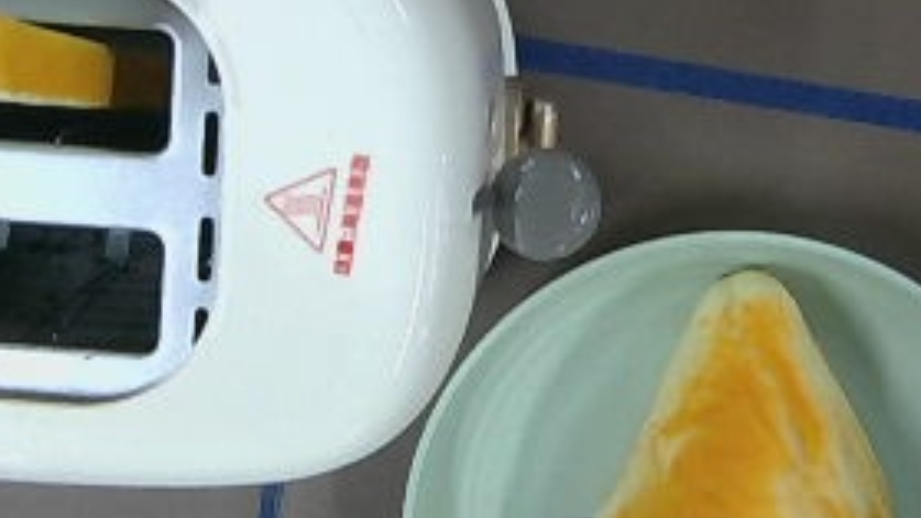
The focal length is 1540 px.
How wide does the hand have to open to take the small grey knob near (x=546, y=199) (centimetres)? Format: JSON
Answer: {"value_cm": 2}
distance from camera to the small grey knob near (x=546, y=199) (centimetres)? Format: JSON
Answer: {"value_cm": 33}
